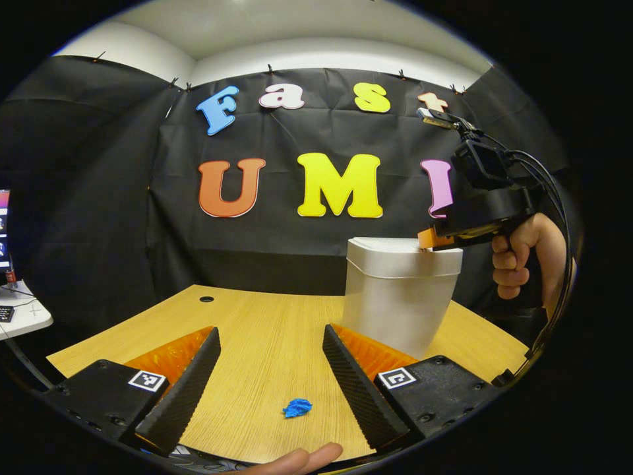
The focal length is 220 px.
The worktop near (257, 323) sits 0.492m from the camera.
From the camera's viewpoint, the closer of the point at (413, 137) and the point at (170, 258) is the point at (170, 258).
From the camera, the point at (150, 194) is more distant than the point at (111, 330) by 0.396m.
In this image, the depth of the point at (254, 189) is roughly 0.760m.
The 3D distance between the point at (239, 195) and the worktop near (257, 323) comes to 0.531m.
